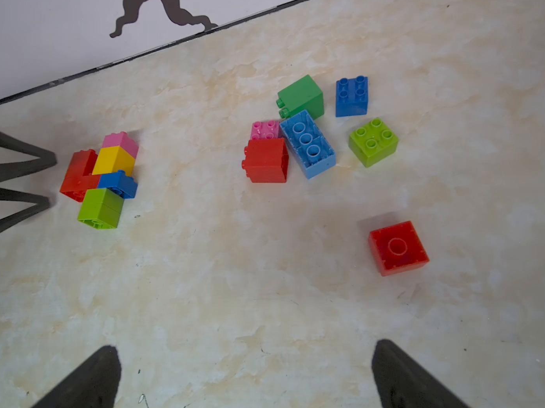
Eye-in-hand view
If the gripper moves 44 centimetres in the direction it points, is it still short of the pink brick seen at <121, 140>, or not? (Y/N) N
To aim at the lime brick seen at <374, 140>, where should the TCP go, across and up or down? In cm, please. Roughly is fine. 12 centimetres right; 3 centimetres up
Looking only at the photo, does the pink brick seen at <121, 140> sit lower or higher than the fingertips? higher
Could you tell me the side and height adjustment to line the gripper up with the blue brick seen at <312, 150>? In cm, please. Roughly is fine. 7 centimetres right; 2 centimetres up
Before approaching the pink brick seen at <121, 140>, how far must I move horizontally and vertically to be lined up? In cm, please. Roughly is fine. 17 centimetres left; 1 centimetre up
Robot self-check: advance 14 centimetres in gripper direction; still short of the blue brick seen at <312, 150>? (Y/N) Y
